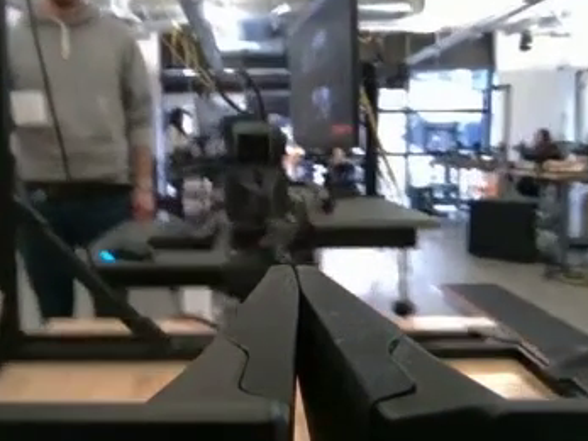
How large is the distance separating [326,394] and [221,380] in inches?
0.89

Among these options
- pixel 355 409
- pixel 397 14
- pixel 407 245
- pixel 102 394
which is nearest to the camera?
pixel 355 409

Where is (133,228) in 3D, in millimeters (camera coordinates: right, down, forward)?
(-443, 21, 1485)

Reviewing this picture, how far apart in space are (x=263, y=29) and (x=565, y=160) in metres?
3.328

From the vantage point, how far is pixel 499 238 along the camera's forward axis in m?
5.763

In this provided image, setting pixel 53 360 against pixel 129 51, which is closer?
pixel 53 360

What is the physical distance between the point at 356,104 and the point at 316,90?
251 millimetres

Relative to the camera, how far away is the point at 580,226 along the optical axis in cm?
547.9

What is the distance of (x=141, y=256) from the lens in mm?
1139

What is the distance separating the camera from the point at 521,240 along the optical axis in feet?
18.555

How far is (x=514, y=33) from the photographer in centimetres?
599.5

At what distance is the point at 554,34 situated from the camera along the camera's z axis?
5928mm

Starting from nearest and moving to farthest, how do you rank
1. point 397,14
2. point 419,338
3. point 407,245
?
point 419,338 → point 407,245 → point 397,14

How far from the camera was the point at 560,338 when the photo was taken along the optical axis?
348.7 cm

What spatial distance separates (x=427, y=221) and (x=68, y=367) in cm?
76.0

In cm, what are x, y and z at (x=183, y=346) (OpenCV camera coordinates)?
(-16.2, 18.3, 80.1)

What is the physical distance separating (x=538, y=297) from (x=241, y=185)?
13.902 ft

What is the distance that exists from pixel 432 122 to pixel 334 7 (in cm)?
526.0

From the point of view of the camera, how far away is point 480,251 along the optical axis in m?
5.877

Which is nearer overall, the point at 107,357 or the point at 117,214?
the point at 107,357

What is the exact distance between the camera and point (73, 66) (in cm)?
171.7

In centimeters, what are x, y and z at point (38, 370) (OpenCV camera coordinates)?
(-35.6, 20.8, 74.5)
